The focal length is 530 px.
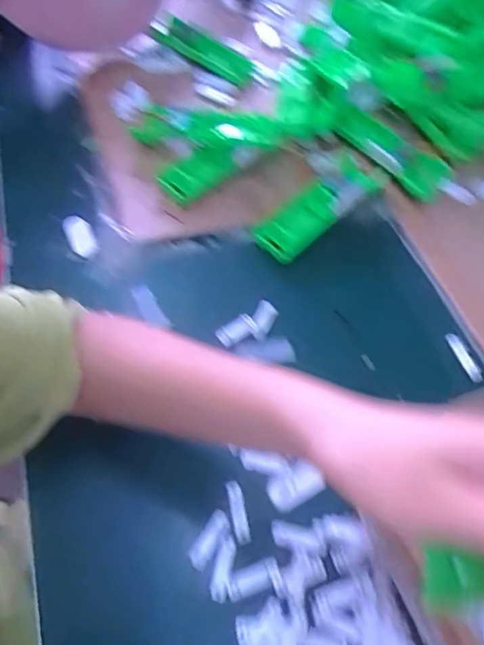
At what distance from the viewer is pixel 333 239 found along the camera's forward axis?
543 millimetres

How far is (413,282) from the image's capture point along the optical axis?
0.519 m

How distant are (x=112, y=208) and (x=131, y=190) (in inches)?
1.19

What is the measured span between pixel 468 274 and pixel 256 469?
1.194 feet

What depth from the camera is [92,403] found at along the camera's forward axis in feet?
1.208

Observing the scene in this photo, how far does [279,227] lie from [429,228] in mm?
192

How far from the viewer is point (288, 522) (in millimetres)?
394

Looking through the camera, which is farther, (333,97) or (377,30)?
(377,30)

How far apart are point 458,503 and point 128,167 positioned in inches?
19.88

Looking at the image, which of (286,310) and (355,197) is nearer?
(286,310)

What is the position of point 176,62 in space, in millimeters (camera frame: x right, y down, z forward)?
(-89, -352, 720)

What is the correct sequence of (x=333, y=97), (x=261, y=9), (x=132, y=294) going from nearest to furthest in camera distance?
(x=132, y=294), (x=333, y=97), (x=261, y=9)

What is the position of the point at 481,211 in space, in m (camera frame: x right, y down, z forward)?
(0.267, -0.124, 0.592)

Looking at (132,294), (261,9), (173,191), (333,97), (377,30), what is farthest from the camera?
(261,9)

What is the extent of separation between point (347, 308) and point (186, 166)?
232 millimetres

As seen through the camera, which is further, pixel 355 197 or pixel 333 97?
pixel 333 97

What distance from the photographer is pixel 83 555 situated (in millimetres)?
417

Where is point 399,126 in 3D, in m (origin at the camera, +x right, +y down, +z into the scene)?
(0.188, -0.235, 0.635)

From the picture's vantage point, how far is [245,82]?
693 mm

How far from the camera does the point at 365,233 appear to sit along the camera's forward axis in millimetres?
547

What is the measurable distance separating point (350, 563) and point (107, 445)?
20.4 centimetres

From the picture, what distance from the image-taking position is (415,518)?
205mm

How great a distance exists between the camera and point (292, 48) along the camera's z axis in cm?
74.0
